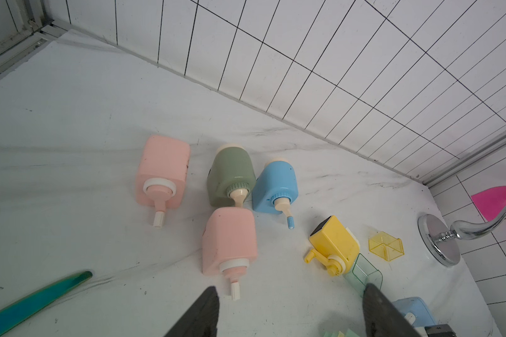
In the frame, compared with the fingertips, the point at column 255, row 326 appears lower.
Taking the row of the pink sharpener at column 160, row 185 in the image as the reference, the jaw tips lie below it.
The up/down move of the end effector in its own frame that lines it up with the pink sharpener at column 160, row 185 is 4 centimeters down.
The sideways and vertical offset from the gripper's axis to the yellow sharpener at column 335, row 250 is 9 centimeters to the right and 19 centimeters down.
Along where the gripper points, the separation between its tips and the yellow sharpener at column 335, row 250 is 21 centimeters.
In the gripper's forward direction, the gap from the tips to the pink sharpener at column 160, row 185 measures 16 centimeters.
